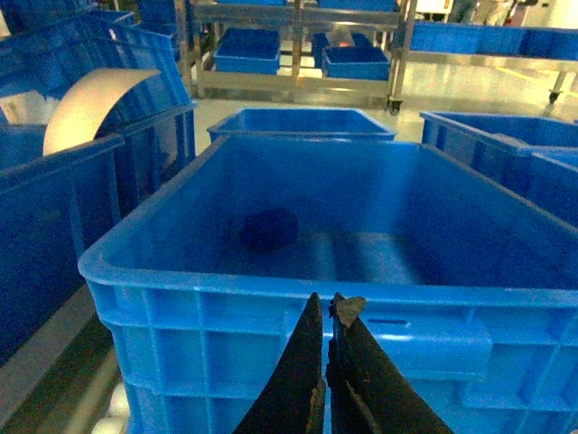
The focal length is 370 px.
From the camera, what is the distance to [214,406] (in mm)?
215

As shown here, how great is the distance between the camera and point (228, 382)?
0.680ft

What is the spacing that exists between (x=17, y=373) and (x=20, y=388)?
2.0 centimetres

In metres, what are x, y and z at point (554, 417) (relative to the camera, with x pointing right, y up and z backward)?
(0.153, -0.114, -0.216)

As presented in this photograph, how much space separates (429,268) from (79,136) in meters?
0.510

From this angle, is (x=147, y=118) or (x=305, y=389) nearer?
(x=305, y=389)

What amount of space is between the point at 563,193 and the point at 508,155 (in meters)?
0.138

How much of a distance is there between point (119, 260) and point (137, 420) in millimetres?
105

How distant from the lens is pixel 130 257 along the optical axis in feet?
0.730

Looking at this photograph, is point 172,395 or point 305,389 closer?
point 305,389

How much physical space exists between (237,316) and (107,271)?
2.68 inches

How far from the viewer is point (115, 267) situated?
183 millimetres

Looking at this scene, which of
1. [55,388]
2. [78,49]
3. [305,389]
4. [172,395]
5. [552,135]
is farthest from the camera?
[552,135]

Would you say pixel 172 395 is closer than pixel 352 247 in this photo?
Yes

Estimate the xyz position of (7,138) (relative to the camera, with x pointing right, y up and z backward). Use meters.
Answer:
(-0.421, 0.128, -0.528)

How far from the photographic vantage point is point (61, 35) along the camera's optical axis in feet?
1.757

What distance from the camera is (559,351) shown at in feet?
0.637

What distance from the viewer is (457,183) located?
1.435 ft

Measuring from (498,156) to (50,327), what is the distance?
2.237 feet

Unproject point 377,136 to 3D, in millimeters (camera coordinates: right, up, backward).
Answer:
(129, 145, -592)

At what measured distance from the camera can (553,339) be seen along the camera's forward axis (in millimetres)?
189

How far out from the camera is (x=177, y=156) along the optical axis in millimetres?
875

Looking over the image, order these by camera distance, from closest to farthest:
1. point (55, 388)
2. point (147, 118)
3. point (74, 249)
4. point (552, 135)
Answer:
point (55, 388)
point (74, 249)
point (147, 118)
point (552, 135)
